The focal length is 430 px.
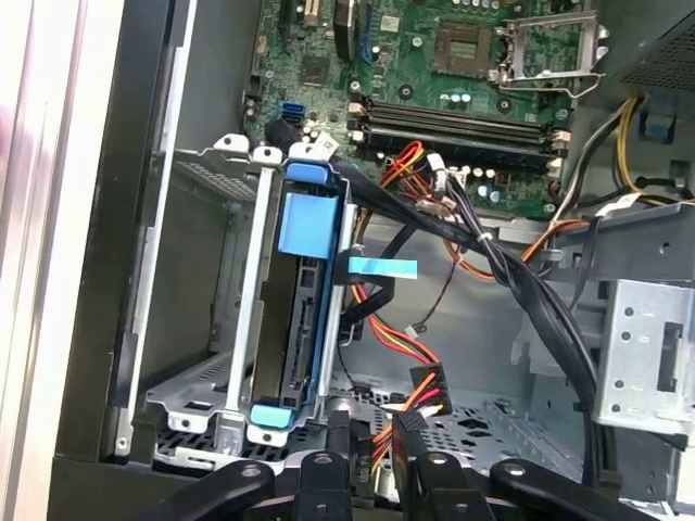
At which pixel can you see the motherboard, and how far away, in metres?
(456,64), 0.324 metres

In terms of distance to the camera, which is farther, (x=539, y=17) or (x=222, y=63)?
(x=539, y=17)

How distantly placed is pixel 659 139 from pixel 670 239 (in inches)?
7.12

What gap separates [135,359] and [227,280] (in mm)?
167

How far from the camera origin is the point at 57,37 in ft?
1.169

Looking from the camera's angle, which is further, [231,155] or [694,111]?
[694,111]

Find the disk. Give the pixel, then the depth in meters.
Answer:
(295, 308), 0.190 meters

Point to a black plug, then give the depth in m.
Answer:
(441, 384), 0.204 m

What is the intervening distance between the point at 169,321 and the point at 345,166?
13.6cm

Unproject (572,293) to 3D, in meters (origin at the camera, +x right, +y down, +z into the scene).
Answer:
(0.144, 0.018, 0.270)

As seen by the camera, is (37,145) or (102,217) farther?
(37,145)

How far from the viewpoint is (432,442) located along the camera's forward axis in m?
0.245

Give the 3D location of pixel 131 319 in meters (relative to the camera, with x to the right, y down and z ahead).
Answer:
(-0.088, 0.023, 0.177)

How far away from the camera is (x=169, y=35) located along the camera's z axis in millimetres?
177

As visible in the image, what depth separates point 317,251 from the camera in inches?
7.33

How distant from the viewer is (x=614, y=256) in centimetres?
23.8

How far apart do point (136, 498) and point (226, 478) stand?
0.316ft

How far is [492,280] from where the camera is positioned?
339 millimetres

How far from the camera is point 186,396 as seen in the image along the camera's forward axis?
0.204m

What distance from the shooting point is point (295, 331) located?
0.622 ft
